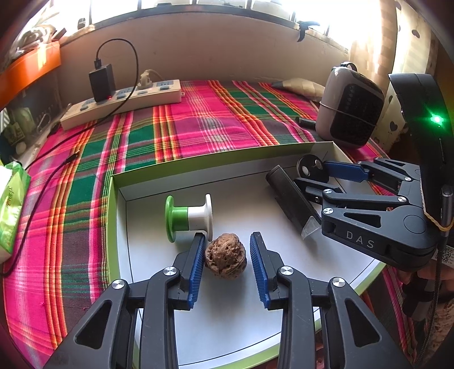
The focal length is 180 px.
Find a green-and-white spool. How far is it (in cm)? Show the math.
Location: (180, 218)
Opposite edges: (165, 219), (212, 217)
Apparent size = √((212 - 165)² + (219 - 217)²) = 47 px
Physical size ≈ 3.0 cm
Distance = focal length · physical size / apparent size = 180 · 3.0 / 47 = 11.5 cm
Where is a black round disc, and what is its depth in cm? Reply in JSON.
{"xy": [309, 167], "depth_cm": 16.4}
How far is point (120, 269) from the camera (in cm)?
8.9
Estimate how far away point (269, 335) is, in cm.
8.9
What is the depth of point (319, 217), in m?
0.12
